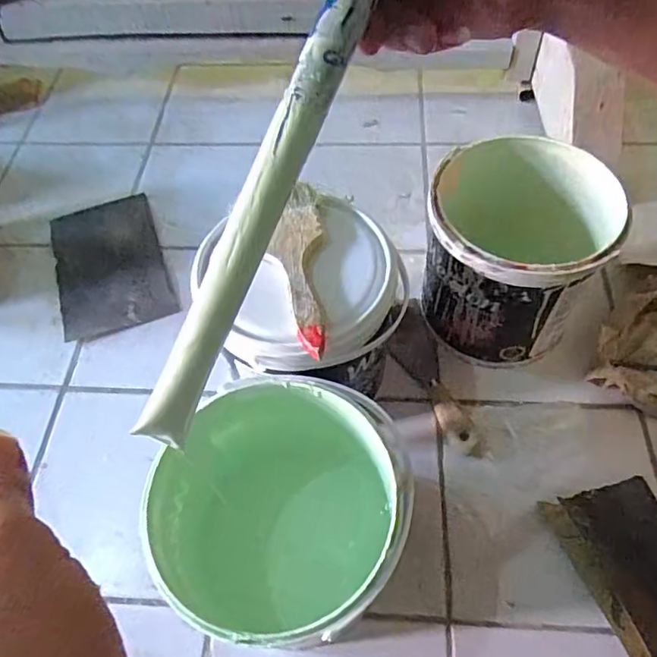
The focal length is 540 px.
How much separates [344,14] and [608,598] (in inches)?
19.57

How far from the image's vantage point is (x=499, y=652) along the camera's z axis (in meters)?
0.475

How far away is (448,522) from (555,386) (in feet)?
0.652

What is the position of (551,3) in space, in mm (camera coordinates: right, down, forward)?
(100, -146, 243)

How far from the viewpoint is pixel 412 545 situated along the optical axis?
20.71 inches

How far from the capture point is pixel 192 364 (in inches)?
9.77

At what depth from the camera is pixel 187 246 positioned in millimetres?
739

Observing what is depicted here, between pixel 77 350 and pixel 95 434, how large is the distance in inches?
4.56

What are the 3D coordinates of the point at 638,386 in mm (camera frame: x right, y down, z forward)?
(334, 63, 582)

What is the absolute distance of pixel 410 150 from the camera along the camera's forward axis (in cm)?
83.9

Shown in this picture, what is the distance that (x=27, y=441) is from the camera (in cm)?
59.8

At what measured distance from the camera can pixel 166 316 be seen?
2.217 ft

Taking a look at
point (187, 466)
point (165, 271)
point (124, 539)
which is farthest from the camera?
point (165, 271)

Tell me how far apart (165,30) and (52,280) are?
42.6 centimetres

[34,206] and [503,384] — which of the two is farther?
[34,206]

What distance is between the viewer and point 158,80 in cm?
88.7

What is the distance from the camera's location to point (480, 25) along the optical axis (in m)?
0.258

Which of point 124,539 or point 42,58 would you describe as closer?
point 124,539

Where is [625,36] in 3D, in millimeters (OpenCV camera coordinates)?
(138, -136, 251)

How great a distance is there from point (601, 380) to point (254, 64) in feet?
2.335

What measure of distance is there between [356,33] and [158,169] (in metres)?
0.676

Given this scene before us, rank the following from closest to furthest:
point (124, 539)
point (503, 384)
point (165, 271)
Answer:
point (124, 539) → point (503, 384) → point (165, 271)
